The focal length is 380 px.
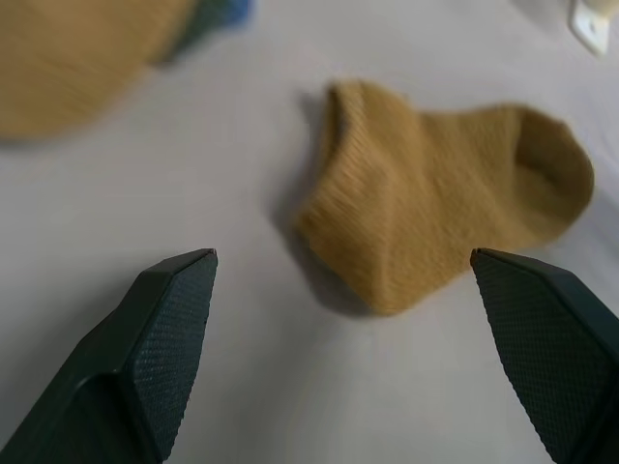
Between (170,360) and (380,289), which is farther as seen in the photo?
(380,289)

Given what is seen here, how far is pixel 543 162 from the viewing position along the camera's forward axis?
0.197m

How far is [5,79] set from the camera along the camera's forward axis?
0.093 metres

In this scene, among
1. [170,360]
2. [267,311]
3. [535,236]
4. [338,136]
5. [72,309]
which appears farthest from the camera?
[535,236]

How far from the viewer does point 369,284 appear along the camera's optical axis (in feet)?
0.412

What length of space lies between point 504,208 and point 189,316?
0.156 metres

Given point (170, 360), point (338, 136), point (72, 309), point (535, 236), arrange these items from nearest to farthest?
point (170, 360)
point (72, 309)
point (338, 136)
point (535, 236)

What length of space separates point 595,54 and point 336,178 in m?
0.390

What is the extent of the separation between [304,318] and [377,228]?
0.039 m

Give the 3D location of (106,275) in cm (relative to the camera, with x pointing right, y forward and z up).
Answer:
(-5.3, 10.0, -1.1)

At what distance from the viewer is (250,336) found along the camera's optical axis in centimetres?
10.9

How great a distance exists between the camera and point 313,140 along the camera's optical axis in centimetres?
15.2

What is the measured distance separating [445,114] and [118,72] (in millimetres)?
145

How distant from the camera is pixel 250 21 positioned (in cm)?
16.5

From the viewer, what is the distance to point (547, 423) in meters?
0.070

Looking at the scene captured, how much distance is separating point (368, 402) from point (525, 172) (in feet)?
0.491

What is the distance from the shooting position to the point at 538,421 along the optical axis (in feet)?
0.240

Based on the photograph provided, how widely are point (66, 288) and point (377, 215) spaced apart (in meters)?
0.094

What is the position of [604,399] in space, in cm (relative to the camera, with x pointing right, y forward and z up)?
(4.5, 5.8, -2.6)

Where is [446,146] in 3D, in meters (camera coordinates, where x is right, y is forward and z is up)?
(0.064, 0.177, 0.041)

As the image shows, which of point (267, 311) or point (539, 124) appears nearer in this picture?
point (267, 311)

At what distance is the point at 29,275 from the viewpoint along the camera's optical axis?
9.3 cm
